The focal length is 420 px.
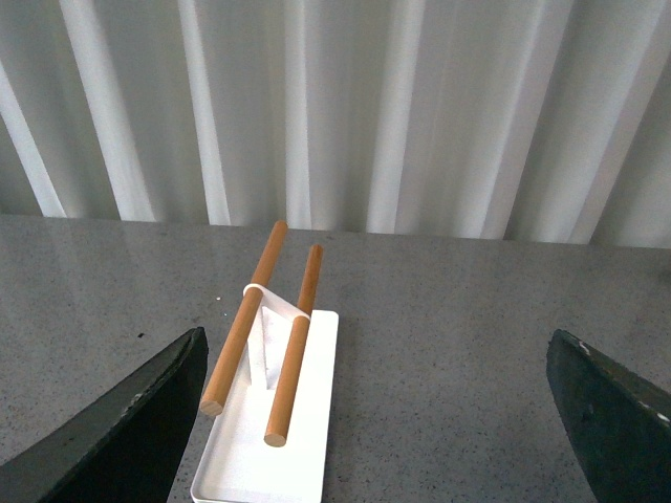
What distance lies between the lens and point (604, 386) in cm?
8.1

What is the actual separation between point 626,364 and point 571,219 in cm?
29.7

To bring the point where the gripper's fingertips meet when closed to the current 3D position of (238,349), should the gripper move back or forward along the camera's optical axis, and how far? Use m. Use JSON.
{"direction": "forward", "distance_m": 0.192}

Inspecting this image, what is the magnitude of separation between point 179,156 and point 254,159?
5.02 inches

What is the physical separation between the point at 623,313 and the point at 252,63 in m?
0.63

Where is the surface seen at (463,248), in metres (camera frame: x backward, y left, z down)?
(-0.707, -0.217, -0.015)

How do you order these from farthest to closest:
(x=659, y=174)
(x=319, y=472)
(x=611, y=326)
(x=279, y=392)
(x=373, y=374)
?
(x=659, y=174)
(x=611, y=326)
(x=373, y=374)
(x=319, y=472)
(x=279, y=392)

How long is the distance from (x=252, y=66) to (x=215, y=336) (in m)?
0.39

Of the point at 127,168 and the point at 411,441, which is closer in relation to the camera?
the point at 411,441

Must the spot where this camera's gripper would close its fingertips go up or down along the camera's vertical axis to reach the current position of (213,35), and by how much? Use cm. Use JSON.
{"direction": "up", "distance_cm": 31.7}

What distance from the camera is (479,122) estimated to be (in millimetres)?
642

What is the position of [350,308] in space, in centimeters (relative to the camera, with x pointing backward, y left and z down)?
(-55.6, -2.0, 6.7)

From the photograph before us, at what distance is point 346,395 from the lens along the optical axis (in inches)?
17.02

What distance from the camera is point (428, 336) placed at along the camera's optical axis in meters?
0.51

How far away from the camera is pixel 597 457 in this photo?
0.08 metres

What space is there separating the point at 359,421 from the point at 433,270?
304 mm

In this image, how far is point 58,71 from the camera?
637mm

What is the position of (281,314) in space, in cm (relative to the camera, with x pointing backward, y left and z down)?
(-36.2, 4.6, 4.9)

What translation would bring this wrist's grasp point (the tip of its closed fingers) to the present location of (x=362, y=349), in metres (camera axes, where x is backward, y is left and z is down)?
(-0.389, -0.023, 0.086)

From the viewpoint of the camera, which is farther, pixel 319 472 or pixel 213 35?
pixel 213 35

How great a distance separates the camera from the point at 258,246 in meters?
0.68

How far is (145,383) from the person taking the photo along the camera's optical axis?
0.251 feet

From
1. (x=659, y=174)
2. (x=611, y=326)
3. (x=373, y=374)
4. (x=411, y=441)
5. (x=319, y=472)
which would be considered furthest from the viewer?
(x=659, y=174)

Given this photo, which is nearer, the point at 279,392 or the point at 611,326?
the point at 279,392

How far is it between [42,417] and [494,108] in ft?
2.21

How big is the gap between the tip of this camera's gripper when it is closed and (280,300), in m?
0.27

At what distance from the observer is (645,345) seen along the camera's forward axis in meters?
0.52
